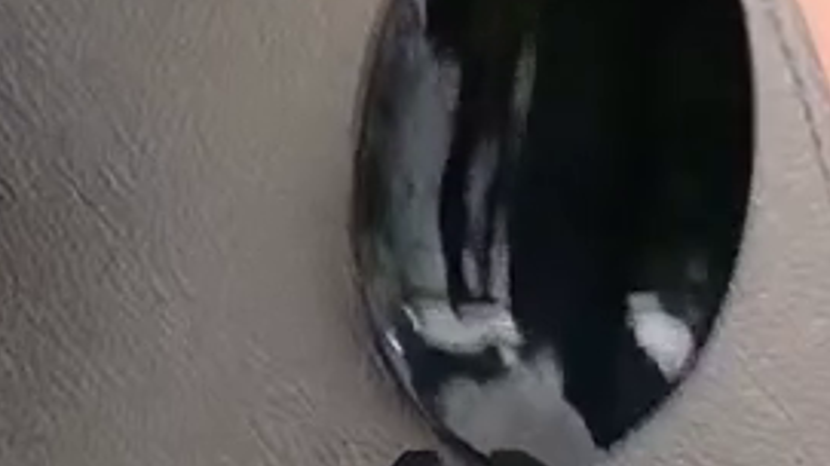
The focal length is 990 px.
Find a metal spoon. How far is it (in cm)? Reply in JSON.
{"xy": [558, 124], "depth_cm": 11.0}
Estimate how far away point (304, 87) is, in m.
0.118
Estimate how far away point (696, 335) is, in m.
0.113
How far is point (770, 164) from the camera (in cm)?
11.9
